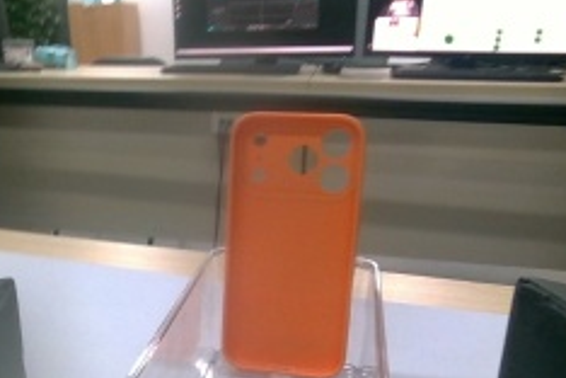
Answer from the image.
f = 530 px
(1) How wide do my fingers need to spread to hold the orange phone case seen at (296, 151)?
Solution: roughly 7.3 centimeters
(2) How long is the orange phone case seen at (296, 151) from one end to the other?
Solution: roughly 15.0 centimeters
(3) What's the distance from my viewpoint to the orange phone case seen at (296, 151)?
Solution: roughly 29.9 centimeters
